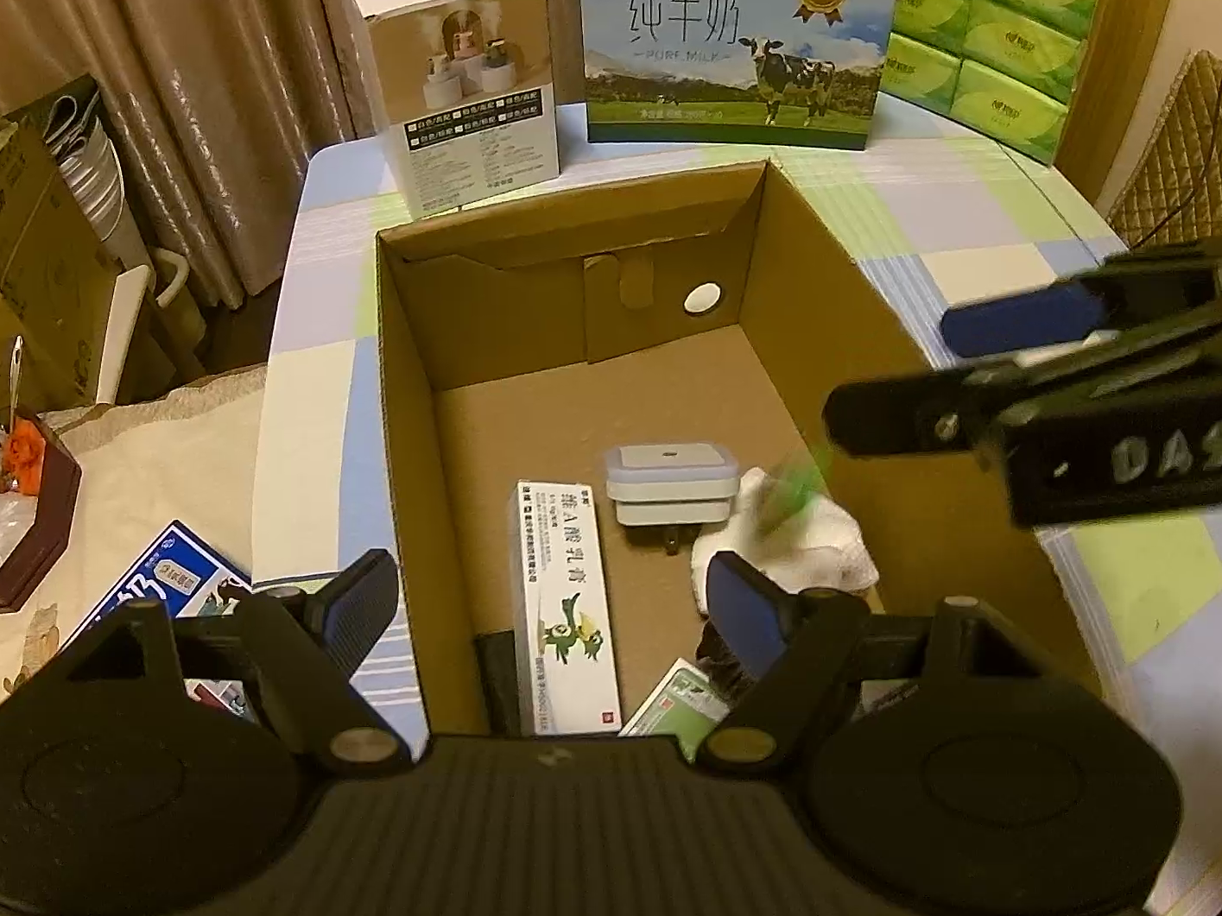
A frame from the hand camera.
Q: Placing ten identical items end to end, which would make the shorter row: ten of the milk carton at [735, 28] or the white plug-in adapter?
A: the white plug-in adapter
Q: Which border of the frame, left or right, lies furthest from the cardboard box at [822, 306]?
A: left
